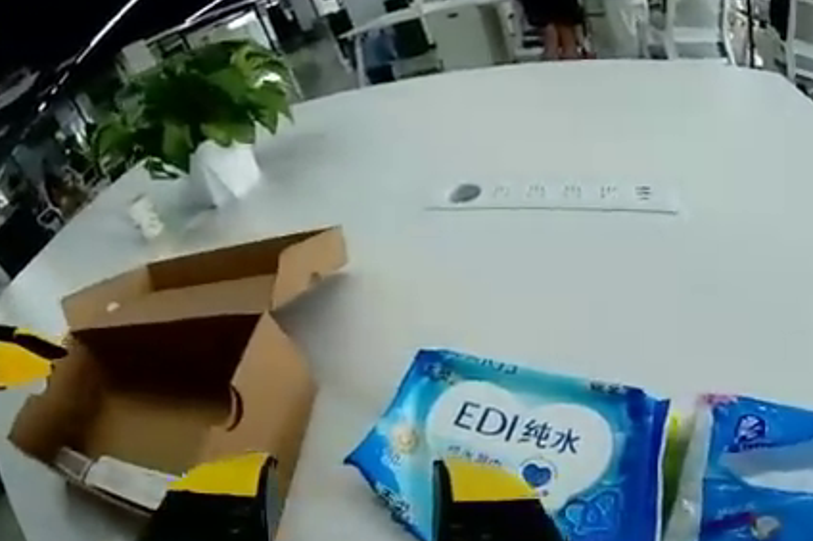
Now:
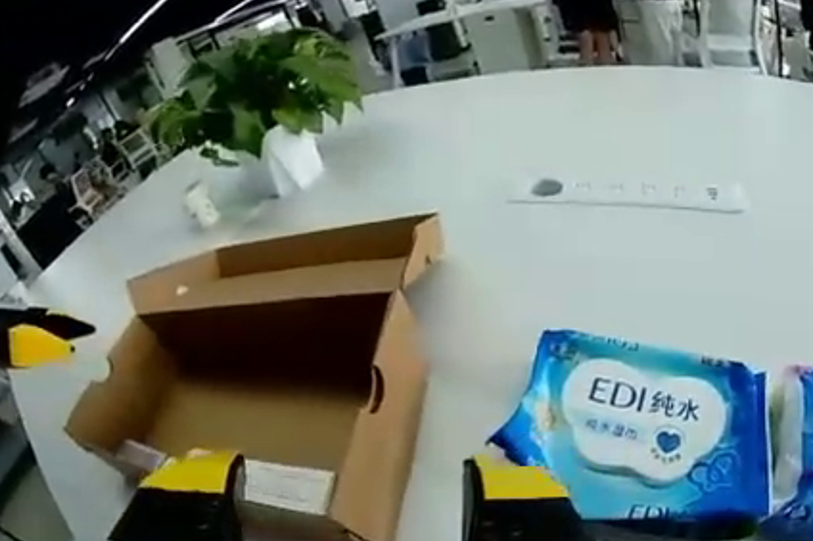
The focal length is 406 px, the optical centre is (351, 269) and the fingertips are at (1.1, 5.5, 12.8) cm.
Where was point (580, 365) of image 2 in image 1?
[453, 387]
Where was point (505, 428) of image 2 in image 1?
[357, 451]
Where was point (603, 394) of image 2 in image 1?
[469, 419]
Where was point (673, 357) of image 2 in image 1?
[557, 382]
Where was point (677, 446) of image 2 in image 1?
[547, 480]
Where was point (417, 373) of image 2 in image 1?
[295, 390]
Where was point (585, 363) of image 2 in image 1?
[459, 385]
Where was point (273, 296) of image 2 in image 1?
[173, 314]
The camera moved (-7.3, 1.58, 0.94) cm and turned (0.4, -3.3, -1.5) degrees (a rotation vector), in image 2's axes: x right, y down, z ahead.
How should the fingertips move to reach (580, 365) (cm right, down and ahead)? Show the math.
Same point in image 1: (453, 387)
Lens distortion: too large to triangulate
Depth by eye ≈ 22.8 cm
Right of the camera ≈ 14.7 cm
Down from the camera ≈ 6.2 cm
From the fingertips = (right, down, depth) - fingertips = (14.7, 6.2, 22.8) - (1.1, 5.5, 12.8) = (13.6, 0.7, 10.0) cm
Is that point where the fingertips would close? no
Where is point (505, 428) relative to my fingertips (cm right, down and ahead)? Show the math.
Same point in image 1: (357, 451)
Lens distortion: too large to triangulate
Depth by eye ≈ 20.2 cm
Right of the camera ≈ 8.5 cm
Down from the camera ≈ 8.8 cm
From the fingertips = (right, down, depth) - fingertips = (8.5, 8.8, 20.2) - (1.1, 5.5, 12.8) = (7.4, 3.3, 7.4) cm
Is that point where the fingertips would close? no
